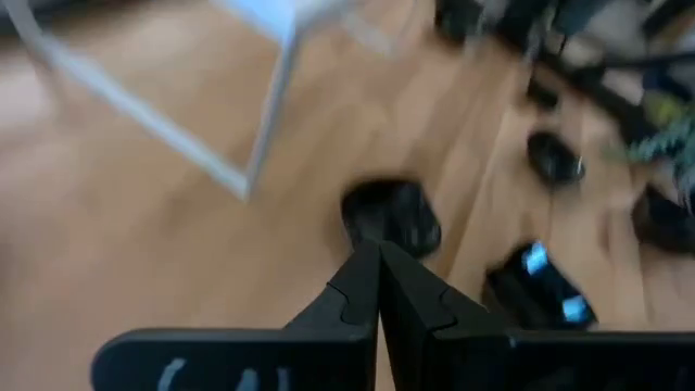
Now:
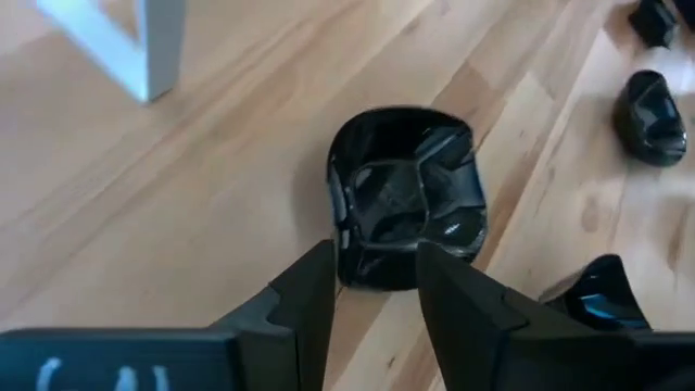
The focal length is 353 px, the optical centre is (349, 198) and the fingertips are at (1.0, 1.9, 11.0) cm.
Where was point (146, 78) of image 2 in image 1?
[246, 188]
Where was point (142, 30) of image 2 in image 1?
[250, 163]
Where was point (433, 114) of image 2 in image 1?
[399, 180]
